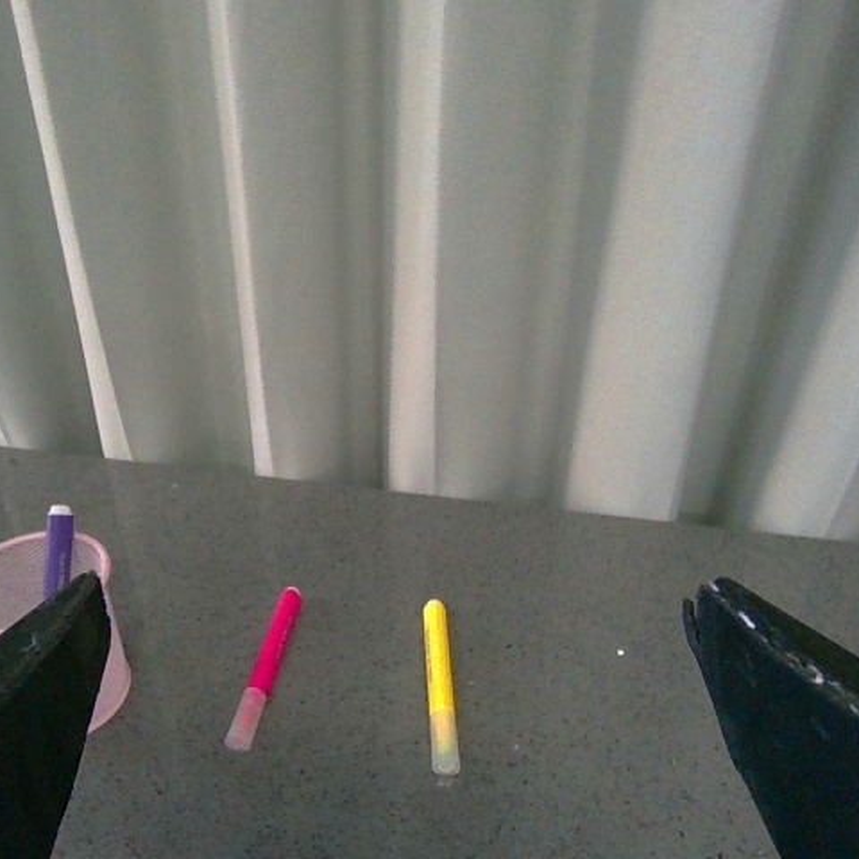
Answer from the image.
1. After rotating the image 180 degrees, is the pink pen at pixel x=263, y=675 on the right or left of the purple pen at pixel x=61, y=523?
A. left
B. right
A
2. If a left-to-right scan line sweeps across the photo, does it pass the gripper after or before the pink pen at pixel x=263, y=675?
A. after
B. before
A
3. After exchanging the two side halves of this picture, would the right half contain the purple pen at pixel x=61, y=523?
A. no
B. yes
B
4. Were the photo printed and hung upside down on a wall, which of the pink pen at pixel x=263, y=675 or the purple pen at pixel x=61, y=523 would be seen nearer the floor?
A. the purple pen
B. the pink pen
A
